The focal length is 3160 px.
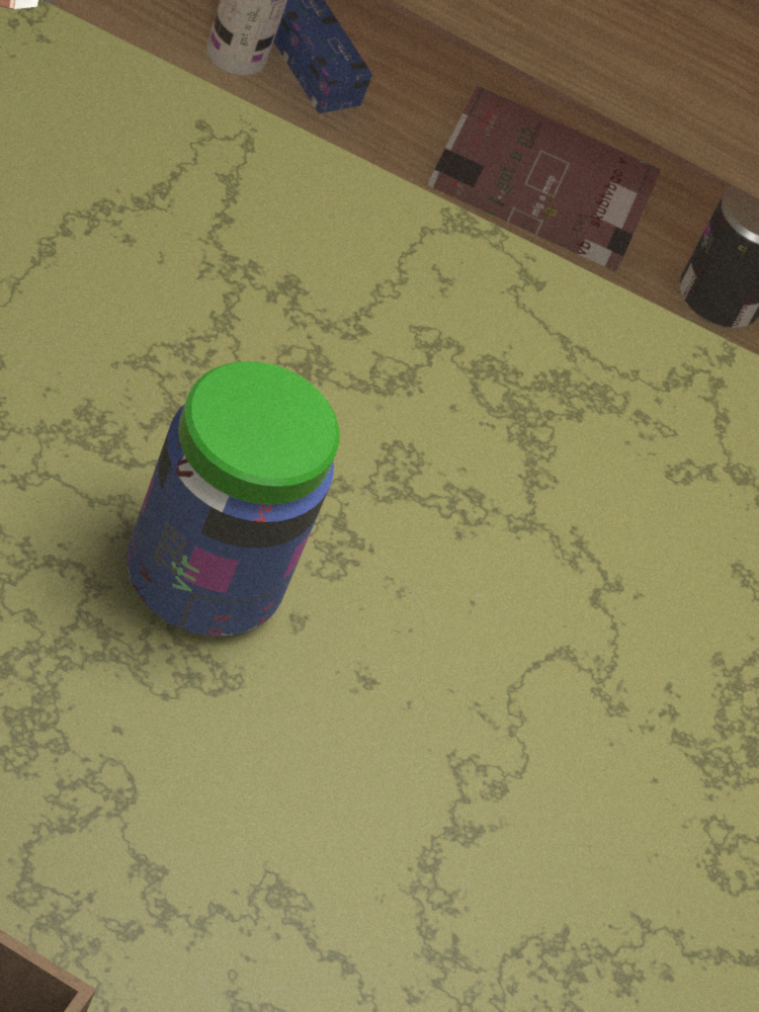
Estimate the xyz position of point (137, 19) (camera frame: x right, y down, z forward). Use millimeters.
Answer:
(-204, -411, 2664)

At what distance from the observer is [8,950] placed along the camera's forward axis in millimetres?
1017

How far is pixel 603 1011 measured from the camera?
115.3 centimetres

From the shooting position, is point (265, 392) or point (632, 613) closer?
point (265, 392)

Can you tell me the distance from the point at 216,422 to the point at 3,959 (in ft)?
0.730

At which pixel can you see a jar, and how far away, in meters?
(233,498), 1.143 meters

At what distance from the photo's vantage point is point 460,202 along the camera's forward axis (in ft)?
8.646

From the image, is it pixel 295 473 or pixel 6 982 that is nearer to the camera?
pixel 6 982

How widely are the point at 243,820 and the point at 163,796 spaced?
3.1 cm

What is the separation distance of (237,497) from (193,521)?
24 millimetres

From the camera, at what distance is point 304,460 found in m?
1.142

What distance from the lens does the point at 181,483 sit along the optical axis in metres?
1.148

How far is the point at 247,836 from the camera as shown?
115.7 cm

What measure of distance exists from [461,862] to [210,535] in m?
0.155

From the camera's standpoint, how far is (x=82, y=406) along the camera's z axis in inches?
49.60

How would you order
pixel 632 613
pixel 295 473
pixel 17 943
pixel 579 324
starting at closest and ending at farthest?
pixel 17 943, pixel 295 473, pixel 632 613, pixel 579 324

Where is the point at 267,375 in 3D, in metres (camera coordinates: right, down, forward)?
(-0.041, -0.048, 1.162)

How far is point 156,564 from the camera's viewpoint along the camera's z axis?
1184 millimetres
